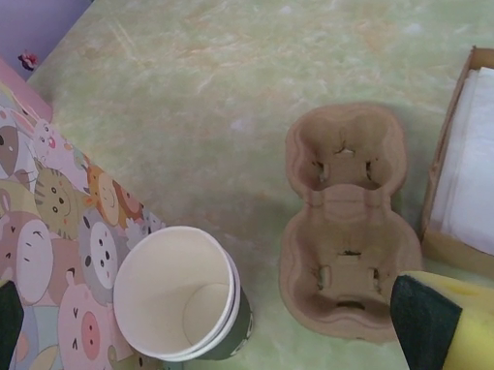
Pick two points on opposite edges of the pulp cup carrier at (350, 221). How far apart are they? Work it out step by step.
True span: about 9.1 cm
Edges: (292, 218), (409, 225)
Span in pixels = sqrt((409 - 292)^2 + (225 - 218)^2) = 117 px
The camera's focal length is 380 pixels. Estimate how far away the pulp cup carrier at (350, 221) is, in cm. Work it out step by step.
Distance from the camera = focal length * true span / span in pixels = 380 * 9.1 / 117 = 29.6 cm
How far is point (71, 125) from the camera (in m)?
0.61
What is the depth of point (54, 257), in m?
0.22
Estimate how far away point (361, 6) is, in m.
0.52
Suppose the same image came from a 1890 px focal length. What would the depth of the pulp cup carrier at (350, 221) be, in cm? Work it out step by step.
Distance from the camera = focal length * true span / span in pixels = 1890 * 9.1 / 117 = 147.0 cm
